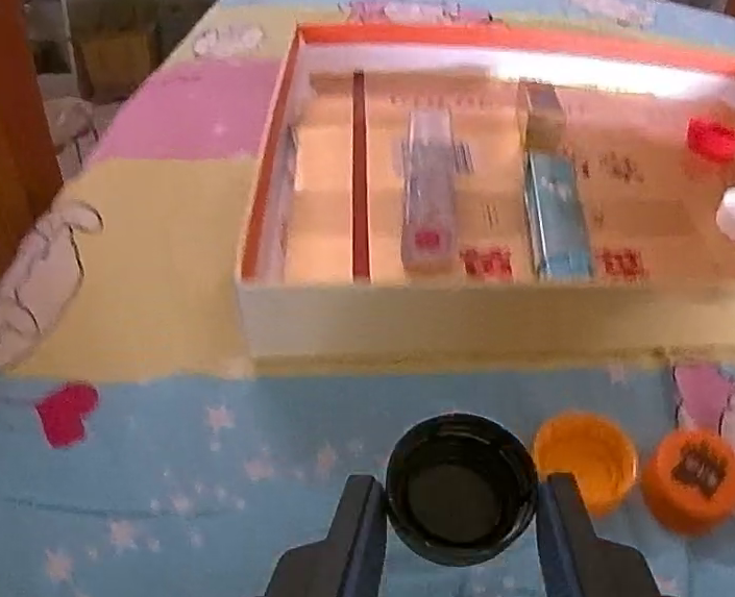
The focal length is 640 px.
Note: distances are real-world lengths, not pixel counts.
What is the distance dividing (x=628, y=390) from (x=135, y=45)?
185.0cm

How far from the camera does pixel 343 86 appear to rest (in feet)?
1.143

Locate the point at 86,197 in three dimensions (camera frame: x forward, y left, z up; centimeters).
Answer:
(26.8, 12.9, 4.6)

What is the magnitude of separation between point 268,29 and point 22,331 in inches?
12.38

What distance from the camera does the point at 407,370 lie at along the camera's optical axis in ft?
0.664

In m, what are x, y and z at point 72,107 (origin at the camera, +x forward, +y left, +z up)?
(1.190, 0.622, 0.394)

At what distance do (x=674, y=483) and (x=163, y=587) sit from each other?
0.141 m

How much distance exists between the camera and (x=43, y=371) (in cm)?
19.8

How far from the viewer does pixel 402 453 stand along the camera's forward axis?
0.403 ft

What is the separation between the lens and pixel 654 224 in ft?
0.850

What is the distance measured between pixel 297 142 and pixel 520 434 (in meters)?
0.180

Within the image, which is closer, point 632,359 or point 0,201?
point 632,359

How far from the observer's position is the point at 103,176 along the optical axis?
281mm

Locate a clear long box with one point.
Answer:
[430,195]

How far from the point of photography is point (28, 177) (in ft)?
0.838

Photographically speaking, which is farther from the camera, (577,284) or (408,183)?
(408,183)

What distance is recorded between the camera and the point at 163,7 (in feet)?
5.702

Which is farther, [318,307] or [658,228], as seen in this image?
[658,228]
